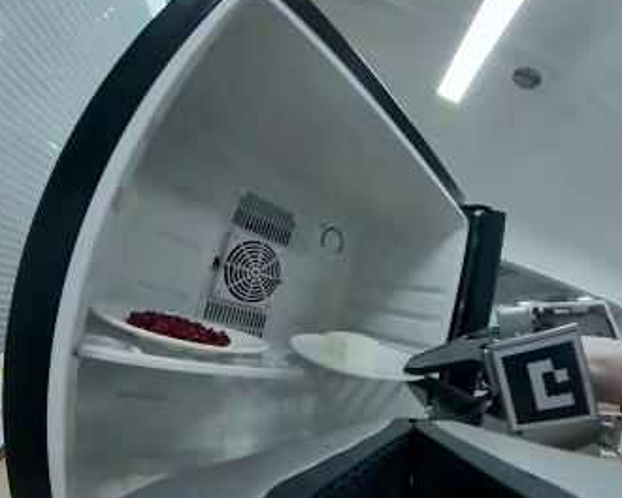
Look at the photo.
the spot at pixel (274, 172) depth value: 0.41 m.
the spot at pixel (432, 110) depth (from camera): 2.85 m.
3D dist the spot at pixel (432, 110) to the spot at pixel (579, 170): 1.98 m.
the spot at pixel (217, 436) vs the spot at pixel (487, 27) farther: The spot at pixel (487, 27).
